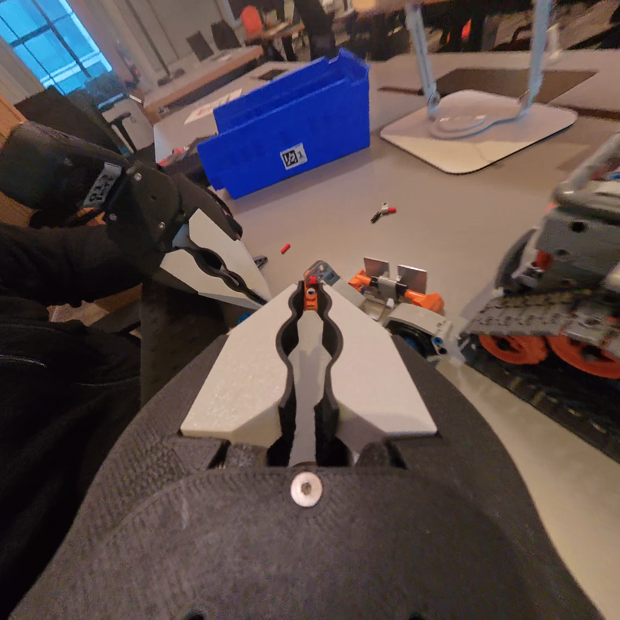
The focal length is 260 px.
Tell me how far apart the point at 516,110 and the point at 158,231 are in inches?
18.99

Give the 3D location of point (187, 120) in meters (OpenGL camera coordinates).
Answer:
(-0.580, 0.900, -1.234)

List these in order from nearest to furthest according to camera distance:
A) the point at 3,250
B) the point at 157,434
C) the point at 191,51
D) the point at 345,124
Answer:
the point at 157,434 < the point at 3,250 < the point at 345,124 < the point at 191,51

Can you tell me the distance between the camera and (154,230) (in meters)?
0.219

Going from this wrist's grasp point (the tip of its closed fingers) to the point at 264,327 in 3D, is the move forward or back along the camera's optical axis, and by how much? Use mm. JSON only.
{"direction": "back", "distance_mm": 55}

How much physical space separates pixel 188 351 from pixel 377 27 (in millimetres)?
3030

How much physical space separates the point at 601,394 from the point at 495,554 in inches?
7.10

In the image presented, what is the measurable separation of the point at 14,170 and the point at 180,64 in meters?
6.918

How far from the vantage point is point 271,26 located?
4089 millimetres

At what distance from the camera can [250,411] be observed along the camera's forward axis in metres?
0.068

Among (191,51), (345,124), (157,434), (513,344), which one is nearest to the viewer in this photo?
(157,434)

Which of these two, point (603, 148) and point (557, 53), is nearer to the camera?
point (603, 148)

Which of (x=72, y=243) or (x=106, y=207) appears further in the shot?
(x=72, y=243)

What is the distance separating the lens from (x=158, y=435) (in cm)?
6.2

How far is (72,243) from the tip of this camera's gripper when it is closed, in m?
0.402

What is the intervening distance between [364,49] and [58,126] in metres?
2.431

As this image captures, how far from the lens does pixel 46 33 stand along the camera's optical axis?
12.628ft

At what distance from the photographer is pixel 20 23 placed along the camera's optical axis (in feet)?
12.234

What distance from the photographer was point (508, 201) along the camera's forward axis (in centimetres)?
27.5

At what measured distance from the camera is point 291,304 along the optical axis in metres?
0.114

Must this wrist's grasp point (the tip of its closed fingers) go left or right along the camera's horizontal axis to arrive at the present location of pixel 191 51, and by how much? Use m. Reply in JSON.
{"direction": "left", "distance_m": 2.243}

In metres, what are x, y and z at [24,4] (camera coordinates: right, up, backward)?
(-4.013, 4.295, -3.655)

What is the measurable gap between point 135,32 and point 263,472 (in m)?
7.070

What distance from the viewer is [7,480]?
0.187 m

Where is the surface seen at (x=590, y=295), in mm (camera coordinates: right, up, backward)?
(134, 7, -125)

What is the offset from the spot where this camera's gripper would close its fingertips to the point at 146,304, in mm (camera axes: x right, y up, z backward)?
(-214, -7, -187)

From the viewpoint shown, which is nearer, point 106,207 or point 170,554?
point 170,554
